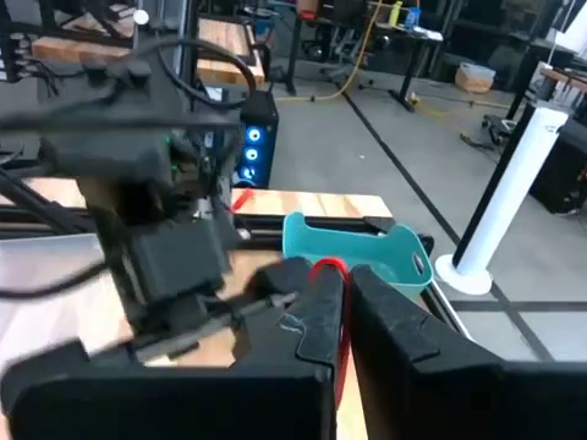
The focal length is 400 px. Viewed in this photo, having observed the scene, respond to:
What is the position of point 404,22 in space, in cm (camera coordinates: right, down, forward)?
(110.3, -196.6, 387.4)

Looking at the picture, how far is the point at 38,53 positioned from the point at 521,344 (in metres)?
2.166

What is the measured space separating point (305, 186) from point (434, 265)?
0.929 meters

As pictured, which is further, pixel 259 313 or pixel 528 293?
pixel 528 293

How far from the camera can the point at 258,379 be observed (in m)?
0.036

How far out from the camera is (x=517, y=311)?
1.836m

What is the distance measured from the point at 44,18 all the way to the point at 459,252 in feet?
6.590

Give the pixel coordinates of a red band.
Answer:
(341,264)

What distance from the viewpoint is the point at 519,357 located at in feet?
5.244

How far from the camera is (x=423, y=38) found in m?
3.787

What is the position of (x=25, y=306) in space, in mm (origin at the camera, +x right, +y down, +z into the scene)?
(-314, 101, 478)

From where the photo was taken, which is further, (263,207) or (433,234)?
(433,234)

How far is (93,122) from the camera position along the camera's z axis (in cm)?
20.1

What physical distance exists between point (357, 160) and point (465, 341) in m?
2.963

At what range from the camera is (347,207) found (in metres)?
0.782

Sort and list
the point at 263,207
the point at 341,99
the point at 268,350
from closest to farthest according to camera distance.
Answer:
the point at 268,350, the point at 263,207, the point at 341,99

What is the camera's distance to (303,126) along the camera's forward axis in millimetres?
3362

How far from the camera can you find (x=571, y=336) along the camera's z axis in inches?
68.53
